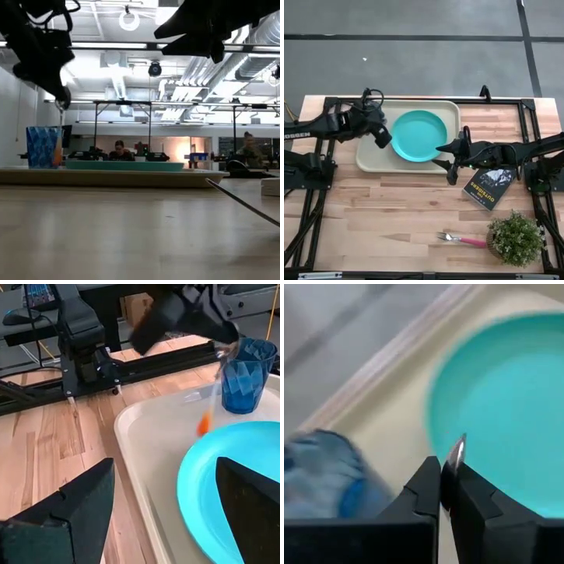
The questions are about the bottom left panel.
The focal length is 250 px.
How far is the fingertip position from the spoon near <209, 408>? Tell me briefly.
Around 39.2 centimetres, I'd say.
Quick one: is the blue cup near <248, 376> leftward of the tool tip?
No
Project the fingertip-to-blue cup near <248, 376> vector onto the approach axis: how long is it? Tell me briefly.
29.2 centimetres ahead.
